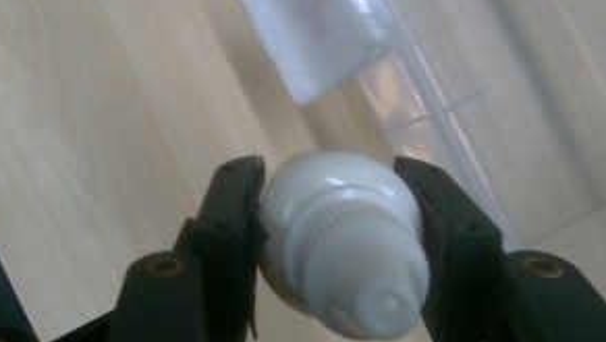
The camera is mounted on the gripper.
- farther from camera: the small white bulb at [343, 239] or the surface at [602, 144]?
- the surface at [602, 144]
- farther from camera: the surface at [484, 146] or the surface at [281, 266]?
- the surface at [484, 146]
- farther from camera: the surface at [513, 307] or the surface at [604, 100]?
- the surface at [604, 100]
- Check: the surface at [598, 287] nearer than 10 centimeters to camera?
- no
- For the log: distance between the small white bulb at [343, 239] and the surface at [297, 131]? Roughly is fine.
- 18 centimeters
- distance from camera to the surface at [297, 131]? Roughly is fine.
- 24 centimeters
